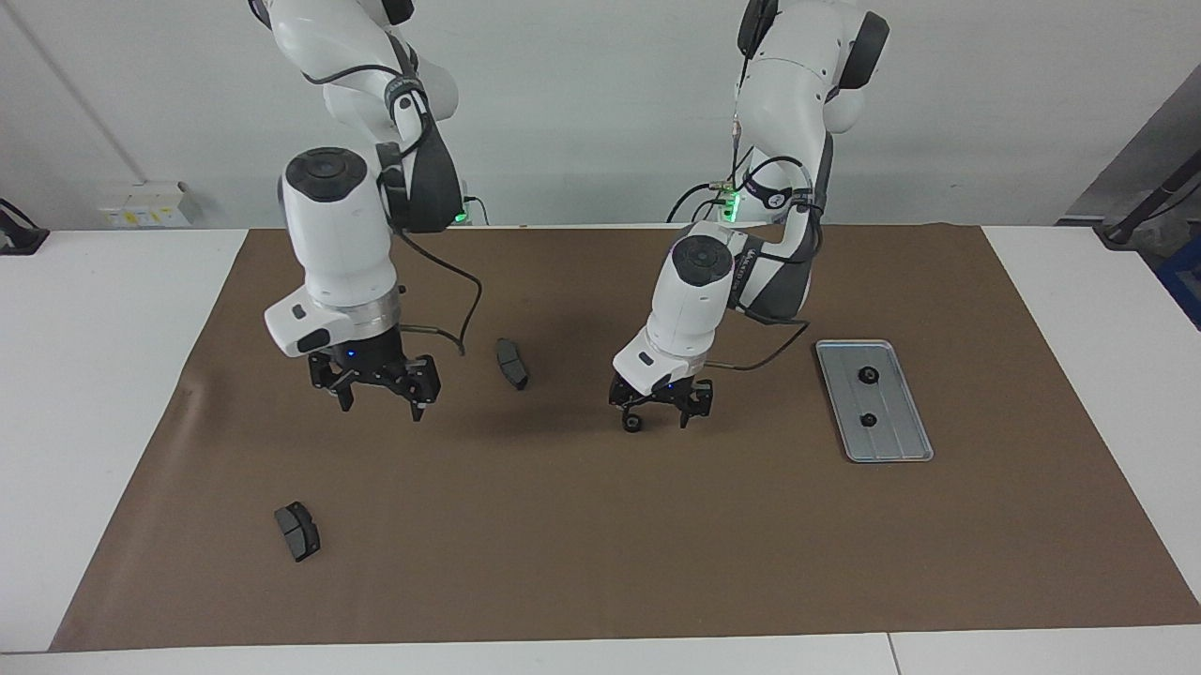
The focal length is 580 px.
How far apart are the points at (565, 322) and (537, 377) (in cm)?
13.5
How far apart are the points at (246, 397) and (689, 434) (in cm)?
75.7
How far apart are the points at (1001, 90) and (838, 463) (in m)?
1.487
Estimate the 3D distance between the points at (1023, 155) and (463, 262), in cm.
191.6
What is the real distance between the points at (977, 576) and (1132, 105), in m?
1.818
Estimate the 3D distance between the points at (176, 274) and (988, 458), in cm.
152.3
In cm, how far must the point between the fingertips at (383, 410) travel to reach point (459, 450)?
21.6
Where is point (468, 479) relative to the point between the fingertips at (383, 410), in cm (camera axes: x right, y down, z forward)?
7.4, 12.9, 15.9
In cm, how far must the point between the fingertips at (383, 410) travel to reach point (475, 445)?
22.6
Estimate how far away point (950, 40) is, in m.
1.599
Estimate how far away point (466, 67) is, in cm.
160.4
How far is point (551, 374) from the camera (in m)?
1.022
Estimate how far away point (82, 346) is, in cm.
103.4
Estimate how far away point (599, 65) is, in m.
1.611
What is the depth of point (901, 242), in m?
1.224
